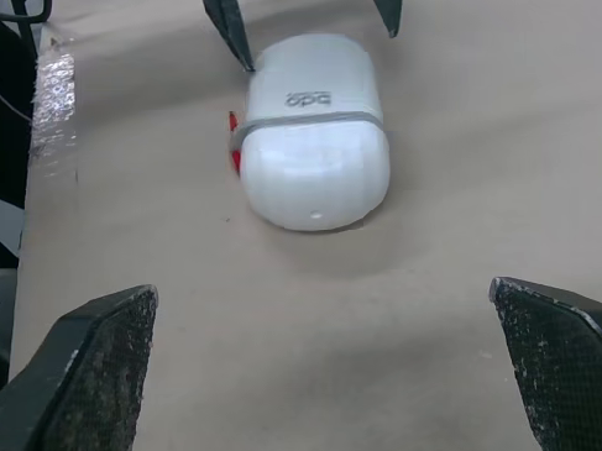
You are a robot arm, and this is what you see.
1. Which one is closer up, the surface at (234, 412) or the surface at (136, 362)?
The surface at (136, 362)
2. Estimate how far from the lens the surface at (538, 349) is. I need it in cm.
8.4 cm
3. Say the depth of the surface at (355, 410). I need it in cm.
17.0 cm
